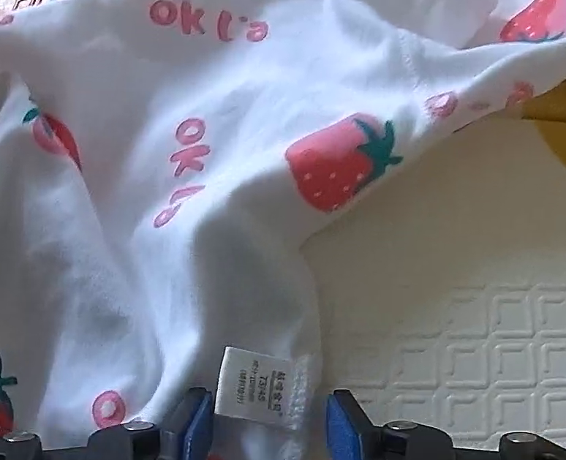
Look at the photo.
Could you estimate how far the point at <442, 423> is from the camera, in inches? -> 6.4 in
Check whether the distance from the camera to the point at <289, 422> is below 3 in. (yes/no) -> No
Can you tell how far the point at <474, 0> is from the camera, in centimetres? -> 21.3 cm
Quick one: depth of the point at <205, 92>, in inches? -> 8.4 in
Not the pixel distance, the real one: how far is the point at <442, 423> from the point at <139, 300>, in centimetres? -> 10.3 cm
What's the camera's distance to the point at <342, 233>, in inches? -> 7.6 in
